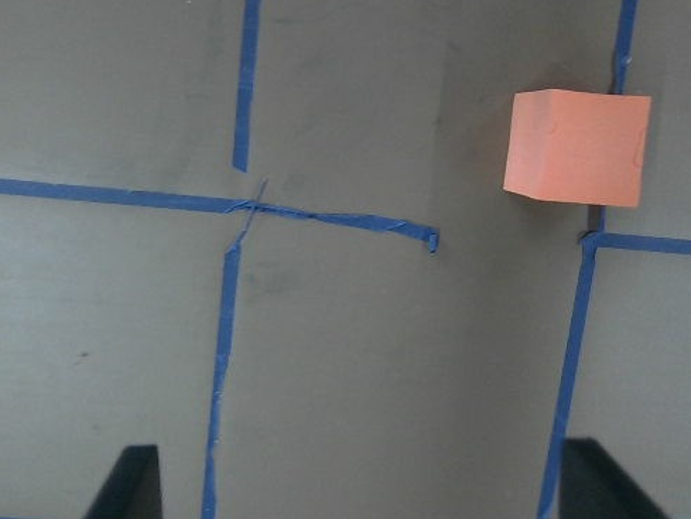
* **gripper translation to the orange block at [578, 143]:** right: 14.0 centimetres; up: 7.9 centimetres; forward: 22.2 centimetres
